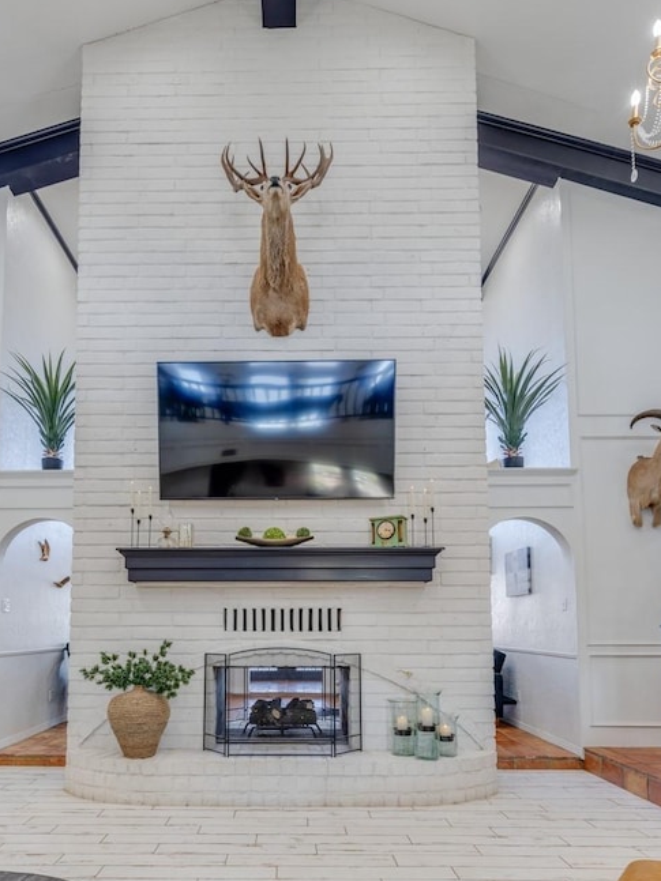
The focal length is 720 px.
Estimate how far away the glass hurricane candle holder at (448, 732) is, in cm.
491.8
